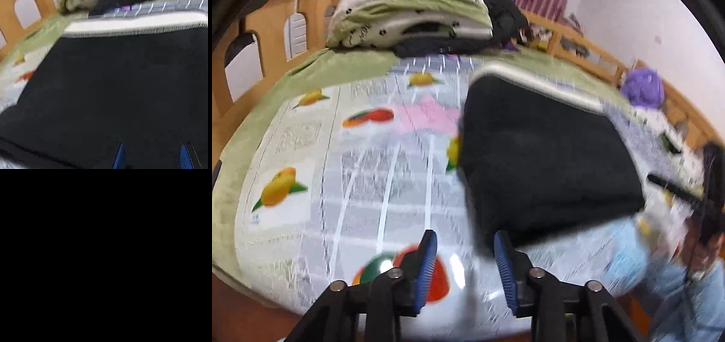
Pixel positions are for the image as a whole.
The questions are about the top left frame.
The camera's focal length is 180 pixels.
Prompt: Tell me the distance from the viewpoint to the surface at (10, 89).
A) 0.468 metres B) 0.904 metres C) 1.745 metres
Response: A) 0.468 metres

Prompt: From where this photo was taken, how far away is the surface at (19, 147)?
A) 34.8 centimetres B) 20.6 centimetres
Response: B) 20.6 centimetres

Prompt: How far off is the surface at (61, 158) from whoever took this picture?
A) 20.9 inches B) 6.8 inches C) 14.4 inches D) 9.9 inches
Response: B) 6.8 inches

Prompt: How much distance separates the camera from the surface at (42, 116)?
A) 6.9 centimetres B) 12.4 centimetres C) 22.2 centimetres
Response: C) 22.2 centimetres

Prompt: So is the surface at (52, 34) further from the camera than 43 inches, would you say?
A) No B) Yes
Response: A) No

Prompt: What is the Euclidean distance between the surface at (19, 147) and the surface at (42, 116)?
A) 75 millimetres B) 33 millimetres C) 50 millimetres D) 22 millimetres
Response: C) 50 millimetres

